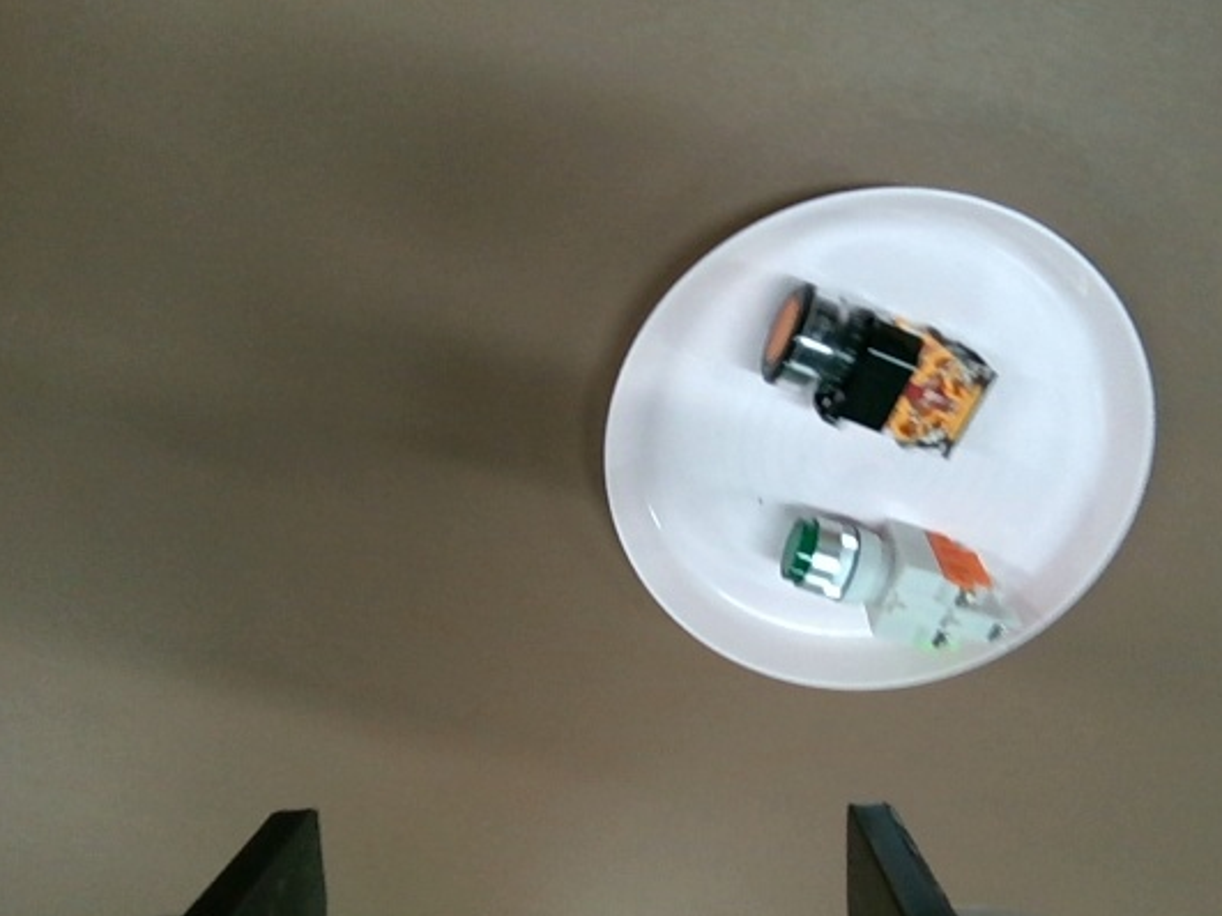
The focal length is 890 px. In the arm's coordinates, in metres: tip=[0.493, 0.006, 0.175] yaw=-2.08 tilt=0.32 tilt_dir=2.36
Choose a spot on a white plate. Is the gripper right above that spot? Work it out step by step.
White plate: at (716, 449)
Going straight down, the gripper lands at: (649, 467)
Gap right in the picture ≈ 0.024 m
Gap up in the picture ≈ 0.006 m
Picture right, in the arm's axes = (cos(yaw), sin(yaw)) = (cos(-2.08), sin(-2.08)) = (-0.487, -0.873)
Picture up, in the arm's axes = (-sin(yaw), cos(yaw)) = (0.873, -0.487)
Move = gap right × picture right + gap up × picture up = 0.024 × (-0.487, -0.873) + 0.006 × (0.873, -0.487) = (-0.006, -0.024) m
Goal = tip + move = (0.493, 0.006) + (-0.006, -0.024) = (0.487, -0.018) m
Length of the move = √((-0.006)² + (-0.024)²) = 0.025 m
Lined up (within 0.02 m)? 0.025 ≥ 0.02, so no
